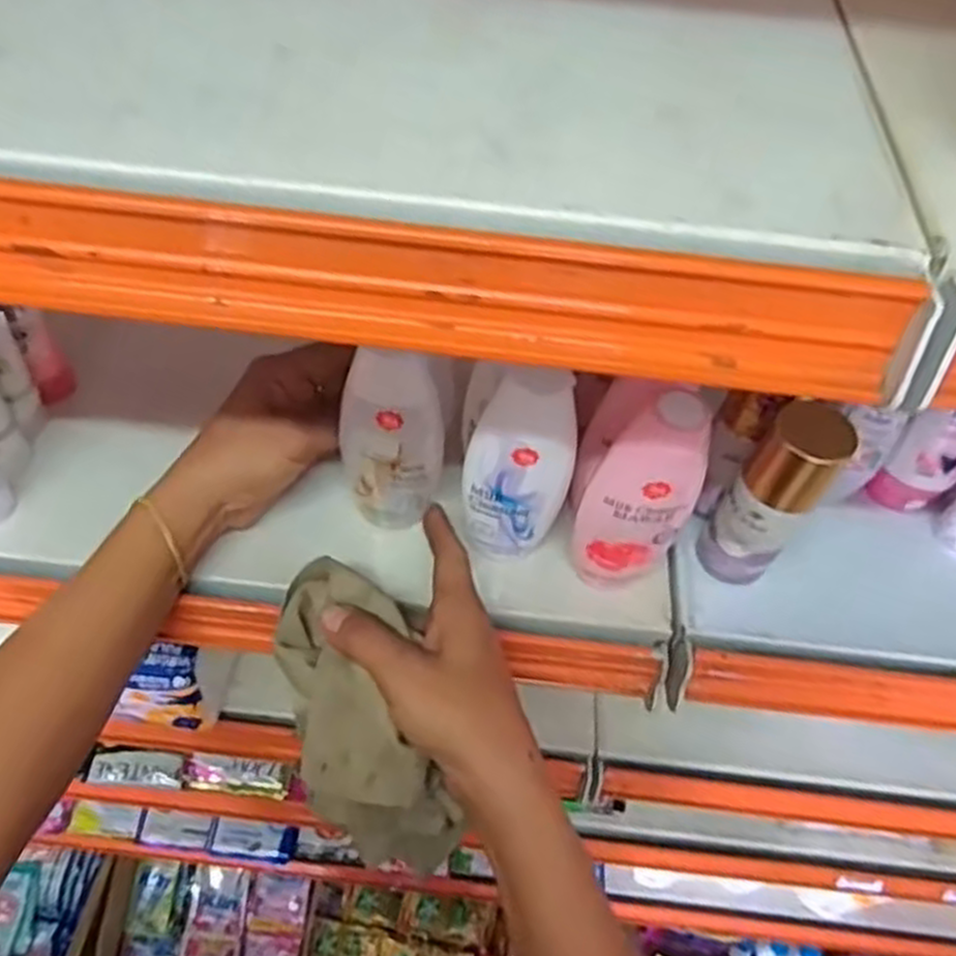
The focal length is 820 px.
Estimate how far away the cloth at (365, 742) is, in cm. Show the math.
Opposite edges: (329, 556), (393, 865)
Physical size ≈ 14.6 cm
Size in pixels = √((393 - 329)² + (865 - 556)²) = 316 px
Distance from the camera = focal length · physical size / size in pixels = 820 · 14.6 / 316 = 37.9 cm
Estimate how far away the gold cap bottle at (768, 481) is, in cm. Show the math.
Opposite edges: (835, 405), (716, 578)
Physical size ≈ 10.3 cm
Size in pixels = √((835 - 716)² + (578 - 405)²) = 210 px
Distance from the camera = focal length · physical size / size in pixels = 820 · 10.3 / 210 = 40.2 cm
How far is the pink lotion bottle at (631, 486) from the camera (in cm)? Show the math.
Opposite edges: (700, 394), (584, 578)
Physical size ≈ 10.2 cm
Size in pixels = √((700 - 584)² + (578 - 394)²) = 218 px
Distance from the camera = focal length · physical size / size in pixels = 820 · 10.2 / 218 = 38.4 cm
